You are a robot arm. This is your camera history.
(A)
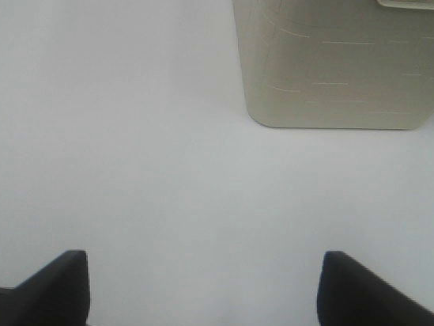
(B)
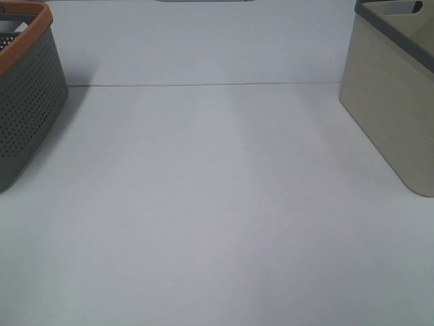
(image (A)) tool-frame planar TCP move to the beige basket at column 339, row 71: 133 millimeters right; 31 millimeters up.
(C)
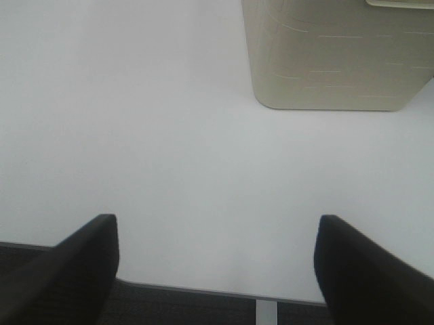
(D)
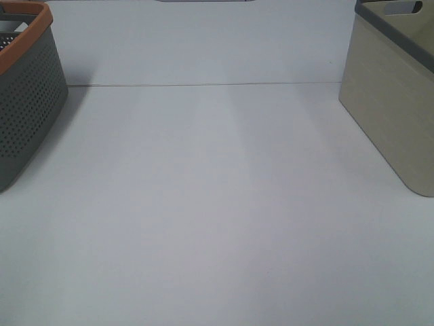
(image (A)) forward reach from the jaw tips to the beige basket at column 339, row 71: 281 millimeters.
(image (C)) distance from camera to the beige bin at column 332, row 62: 376 millimeters.
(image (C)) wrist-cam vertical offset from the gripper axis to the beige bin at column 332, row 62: 30 millimeters up.
